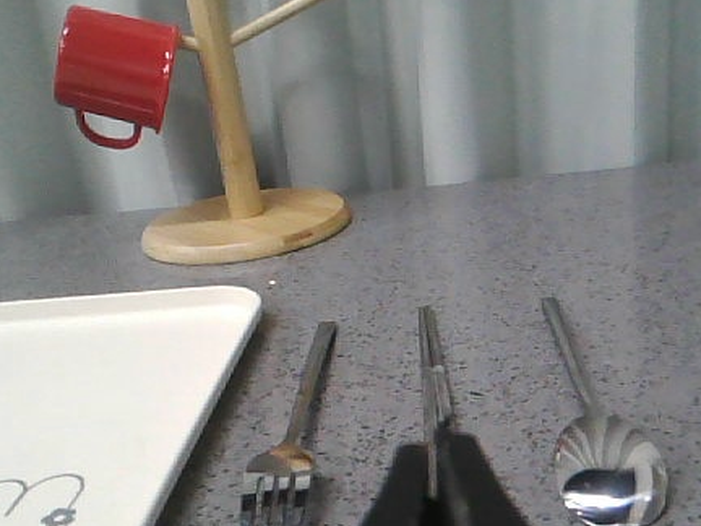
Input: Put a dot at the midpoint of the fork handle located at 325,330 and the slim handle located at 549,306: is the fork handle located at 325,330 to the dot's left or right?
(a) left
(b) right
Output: (a)
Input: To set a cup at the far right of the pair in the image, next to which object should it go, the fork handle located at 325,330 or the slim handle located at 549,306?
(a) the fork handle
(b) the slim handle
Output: (b)
